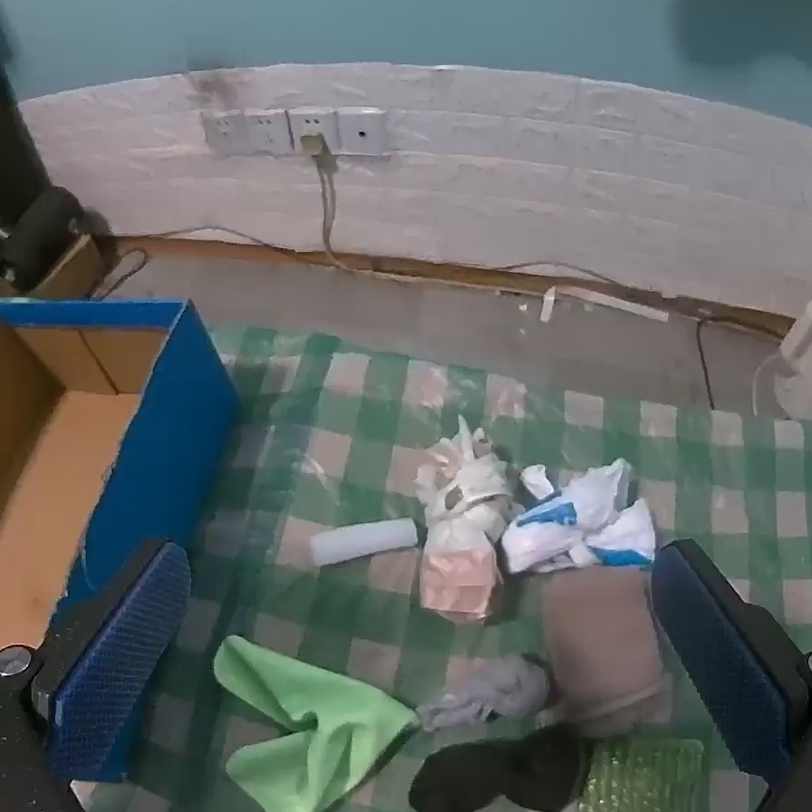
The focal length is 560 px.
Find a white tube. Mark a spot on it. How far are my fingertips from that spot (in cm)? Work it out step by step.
Where the fingertips would meet: at (424, 542), depth ~ 12.9 cm
White tube: at (370, 538), depth ~ 34.9 cm
Ahead = object depth - fingertip depth = 34.9 - 12.9 = 22.0 cm
Right of the fingertips ~ -3.3 cm
Down from the fingertips ~ 6.0 cm
Straight-line distance = sqrt(ahead**2 + right**2 + down**2) = sqrt(22.0**2 + (-3.3)**2 + 6.0**2) = 23.0 cm
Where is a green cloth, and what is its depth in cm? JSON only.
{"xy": [340, 722], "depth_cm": 25.8}
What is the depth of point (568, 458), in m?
0.39
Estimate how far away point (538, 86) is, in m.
0.70
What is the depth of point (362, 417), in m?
0.41
